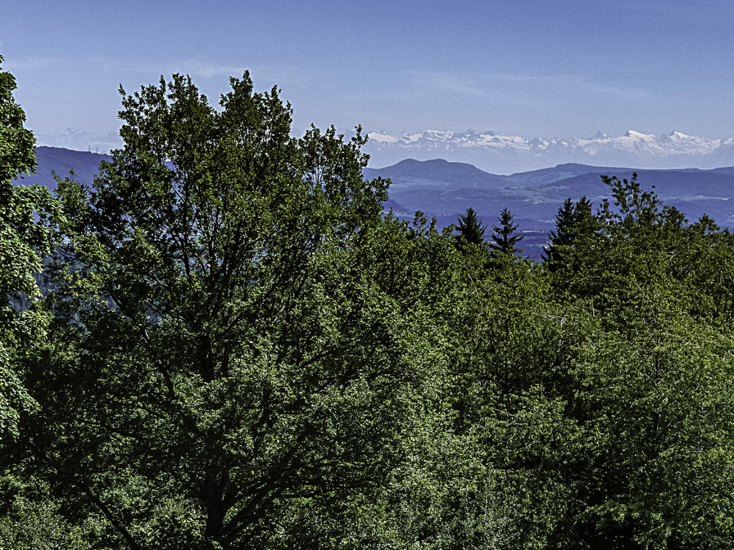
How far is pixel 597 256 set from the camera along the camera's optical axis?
48.9 m

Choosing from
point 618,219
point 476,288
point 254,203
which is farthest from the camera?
point 618,219

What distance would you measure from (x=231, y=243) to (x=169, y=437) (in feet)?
19.4

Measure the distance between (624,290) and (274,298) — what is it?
67.9ft

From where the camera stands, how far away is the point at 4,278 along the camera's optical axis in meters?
19.6

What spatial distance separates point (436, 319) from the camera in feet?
108

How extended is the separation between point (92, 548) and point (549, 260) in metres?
40.9

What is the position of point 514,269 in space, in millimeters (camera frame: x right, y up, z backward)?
(7836, 281, -46781)

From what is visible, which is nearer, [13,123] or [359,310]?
[13,123]

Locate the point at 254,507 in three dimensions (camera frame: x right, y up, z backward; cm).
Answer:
(-360, -752, -2878)

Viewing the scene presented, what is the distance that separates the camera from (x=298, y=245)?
2707cm

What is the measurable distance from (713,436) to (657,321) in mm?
5805

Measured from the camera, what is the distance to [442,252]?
3449cm

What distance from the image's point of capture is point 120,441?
1059 inches

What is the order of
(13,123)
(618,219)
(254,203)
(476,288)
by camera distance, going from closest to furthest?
1. (13,123)
2. (254,203)
3. (476,288)
4. (618,219)

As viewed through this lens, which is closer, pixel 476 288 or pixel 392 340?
pixel 392 340

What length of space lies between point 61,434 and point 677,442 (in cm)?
2007

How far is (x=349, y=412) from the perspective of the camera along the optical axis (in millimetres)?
24409

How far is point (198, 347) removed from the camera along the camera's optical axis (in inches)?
1077

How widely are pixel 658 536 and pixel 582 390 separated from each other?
7620 mm

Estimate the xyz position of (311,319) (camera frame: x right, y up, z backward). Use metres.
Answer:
(-1.61, -1.33, -26.45)

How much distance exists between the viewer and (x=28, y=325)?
2143 centimetres

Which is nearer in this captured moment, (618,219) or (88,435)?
(88,435)
